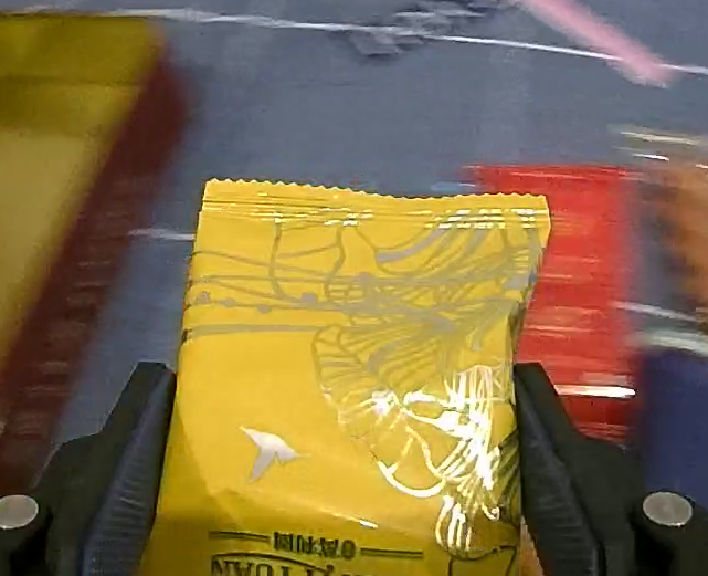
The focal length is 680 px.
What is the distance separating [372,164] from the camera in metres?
0.268

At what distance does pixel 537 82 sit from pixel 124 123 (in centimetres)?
17.4

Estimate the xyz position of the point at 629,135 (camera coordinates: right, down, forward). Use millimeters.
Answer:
(115, -61, 262)

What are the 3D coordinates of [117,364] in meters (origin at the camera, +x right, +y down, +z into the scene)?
(-0.086, 0.029, 0.238)

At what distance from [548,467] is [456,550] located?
0.065 ft

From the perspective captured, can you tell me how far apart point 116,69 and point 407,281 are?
0.738ft

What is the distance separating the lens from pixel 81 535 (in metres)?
0.075

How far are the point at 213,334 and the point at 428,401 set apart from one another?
39mm

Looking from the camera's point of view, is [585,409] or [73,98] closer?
[585,409]

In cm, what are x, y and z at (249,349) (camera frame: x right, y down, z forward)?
(-1.8, 1.1, 11.4)

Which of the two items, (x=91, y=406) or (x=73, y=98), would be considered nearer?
(x=91, y=406)

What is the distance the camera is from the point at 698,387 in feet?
0.609

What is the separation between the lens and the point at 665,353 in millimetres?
194

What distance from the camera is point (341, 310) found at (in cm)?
11.9

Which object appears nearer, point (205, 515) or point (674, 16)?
point (205, 515)

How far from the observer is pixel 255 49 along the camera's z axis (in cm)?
30.7

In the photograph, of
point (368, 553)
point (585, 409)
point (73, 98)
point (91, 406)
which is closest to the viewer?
point (368, 553)

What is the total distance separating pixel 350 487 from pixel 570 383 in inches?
4.84

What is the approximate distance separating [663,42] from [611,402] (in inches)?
7.35

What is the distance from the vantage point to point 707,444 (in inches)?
6.88

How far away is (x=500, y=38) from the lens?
0.966 feet

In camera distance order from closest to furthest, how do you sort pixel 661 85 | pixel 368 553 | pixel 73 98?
pixel 368 553 < pixel 661 85 < pixel 73 98

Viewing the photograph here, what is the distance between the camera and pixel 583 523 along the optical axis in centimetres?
7.9
